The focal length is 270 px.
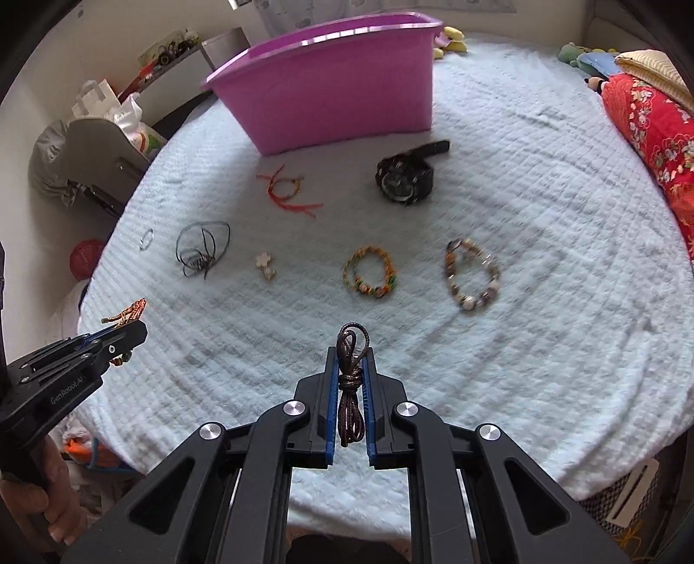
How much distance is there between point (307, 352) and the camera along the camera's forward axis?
245 millimetres

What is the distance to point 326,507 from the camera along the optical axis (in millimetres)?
178

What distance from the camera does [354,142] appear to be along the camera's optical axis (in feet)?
1.216

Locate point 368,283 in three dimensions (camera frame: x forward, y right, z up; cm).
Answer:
(26.0, 2.0, 1.3)

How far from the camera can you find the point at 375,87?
28.0cm

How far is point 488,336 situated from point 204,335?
30.2 cm

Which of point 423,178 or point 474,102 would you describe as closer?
point 423,178

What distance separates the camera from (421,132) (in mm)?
351

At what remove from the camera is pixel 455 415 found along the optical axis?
19.2 centimetres

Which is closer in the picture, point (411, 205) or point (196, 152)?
point (411, 205)

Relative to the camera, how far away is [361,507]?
0.173 m

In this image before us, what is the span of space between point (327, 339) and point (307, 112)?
32.4 cm

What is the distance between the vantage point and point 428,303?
0.239 metres

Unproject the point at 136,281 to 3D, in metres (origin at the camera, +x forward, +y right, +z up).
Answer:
(0.370, -0.381, 0.027)

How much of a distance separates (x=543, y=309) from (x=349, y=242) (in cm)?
21.4

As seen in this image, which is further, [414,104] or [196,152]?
[196,152]

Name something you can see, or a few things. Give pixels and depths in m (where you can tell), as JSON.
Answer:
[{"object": "red string bracelet", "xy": [288, 195]}, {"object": "pink plastic bin", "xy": [342, 83], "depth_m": 0.274}, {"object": "yellow-green braided bracelet", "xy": [369, 278]}, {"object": "black cord necklace", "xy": [202, 253]}, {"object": "beaded bracelet", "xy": [470, 279]}, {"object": "black wristwatch", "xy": [405, 178], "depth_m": 0.267}]

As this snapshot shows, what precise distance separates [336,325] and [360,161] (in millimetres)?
240
